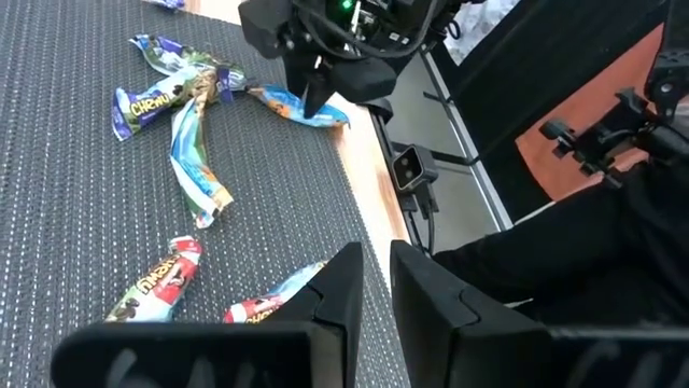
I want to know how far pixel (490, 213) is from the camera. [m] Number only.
2.08
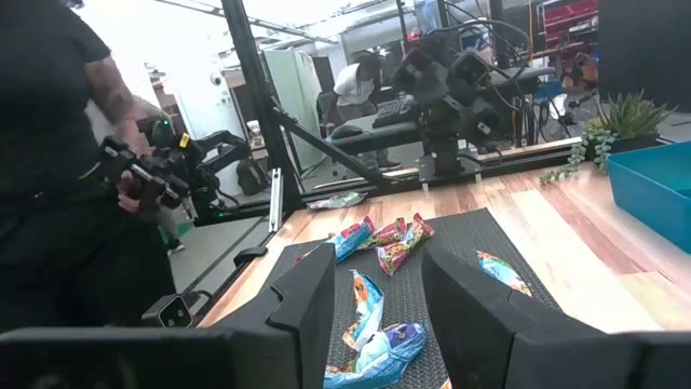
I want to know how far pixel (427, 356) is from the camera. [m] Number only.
0.32
